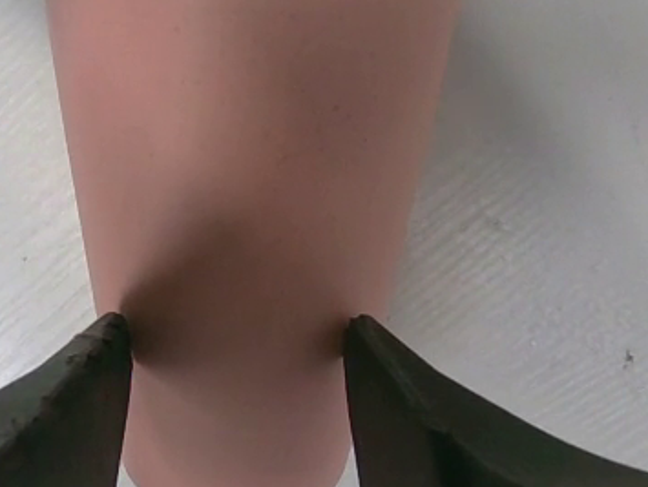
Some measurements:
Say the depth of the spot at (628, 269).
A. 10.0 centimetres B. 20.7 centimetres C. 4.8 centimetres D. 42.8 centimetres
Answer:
B
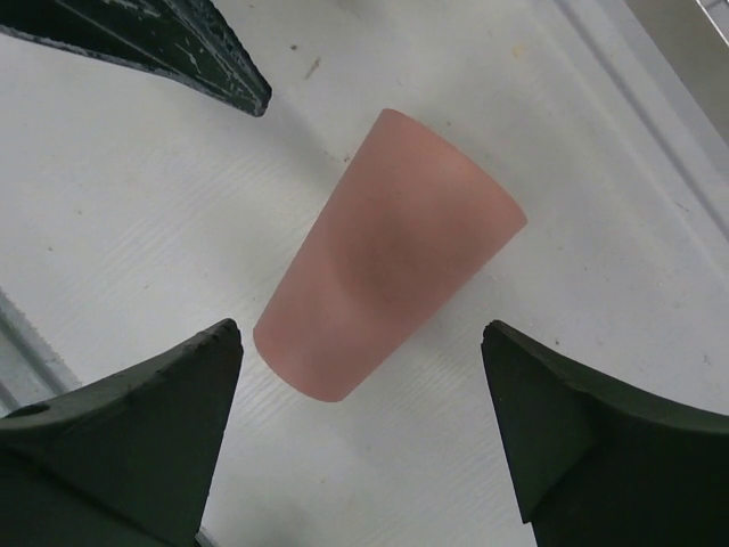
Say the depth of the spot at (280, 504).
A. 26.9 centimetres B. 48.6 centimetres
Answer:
A
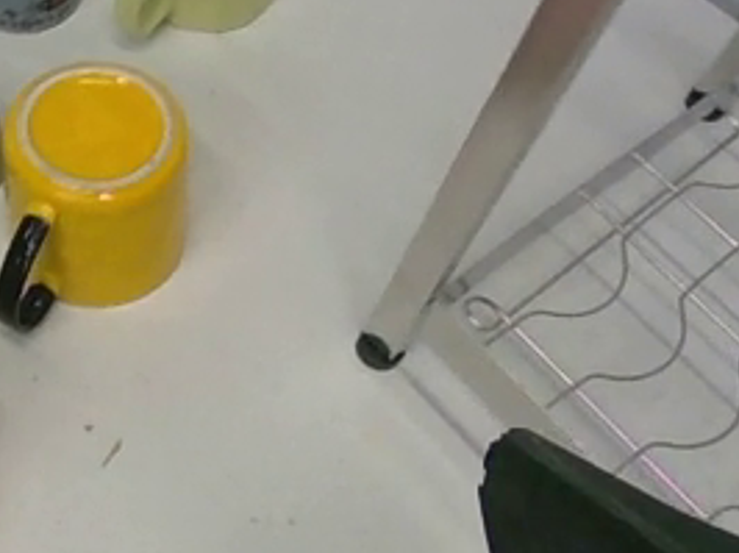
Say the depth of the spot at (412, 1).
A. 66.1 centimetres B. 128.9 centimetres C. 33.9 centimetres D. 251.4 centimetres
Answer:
A
